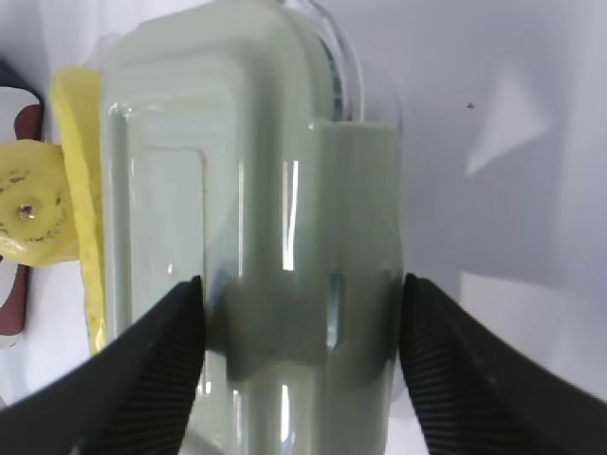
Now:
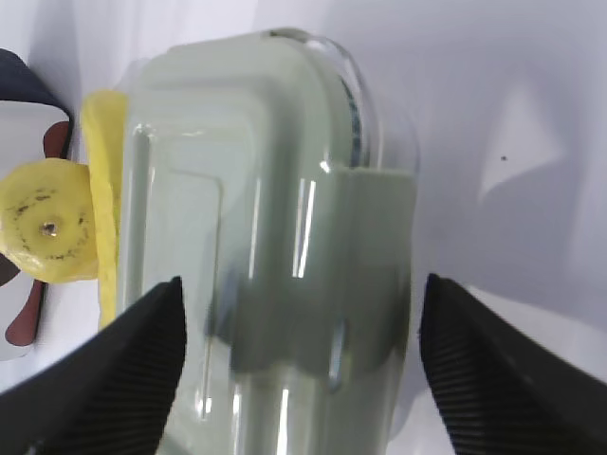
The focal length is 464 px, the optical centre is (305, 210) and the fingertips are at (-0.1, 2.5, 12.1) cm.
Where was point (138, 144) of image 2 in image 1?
[115, 125]
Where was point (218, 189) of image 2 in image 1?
[201, 160]
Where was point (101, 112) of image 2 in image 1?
[69, 87]
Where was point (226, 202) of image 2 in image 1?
[209, 172]
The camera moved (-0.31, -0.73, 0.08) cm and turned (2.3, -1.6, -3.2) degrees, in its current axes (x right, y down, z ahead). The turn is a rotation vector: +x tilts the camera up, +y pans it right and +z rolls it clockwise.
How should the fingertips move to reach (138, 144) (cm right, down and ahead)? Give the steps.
Same point in image 1: (115, 125)
Lens distortion: small
Corrected for the turn = (115, 125) rotated by (-2.3, 1.6, 3.2) degrees = (136, 135)
Disparity in y = 135 − 144 = -9 px, too small to triangulate
Estimated depth ≈ 14.0 cm
Right of the camera = (x − centre x) × depth ÷ focal length = (138 − 305) × 14.0 ÷ 464 = -5.0 cm
Down from the camera = (y − centre y) × depth ÷ focal length = (144 − 210) × 14.0 ÷ 464 = -2.0 cm
Offset = (right, down, depth) − fingertips = (-5.0, -2.0, 14.0) − (-0.1, 2.5, 12.1) = (-4.9, -4.5, 1.9) cm
If I closed now, would that point be between the fingertips? no
